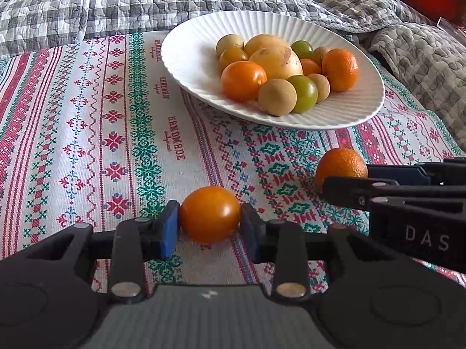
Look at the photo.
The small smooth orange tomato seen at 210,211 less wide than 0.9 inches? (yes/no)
no

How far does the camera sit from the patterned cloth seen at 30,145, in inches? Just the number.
8

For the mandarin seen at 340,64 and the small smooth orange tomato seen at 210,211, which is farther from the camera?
mandarin

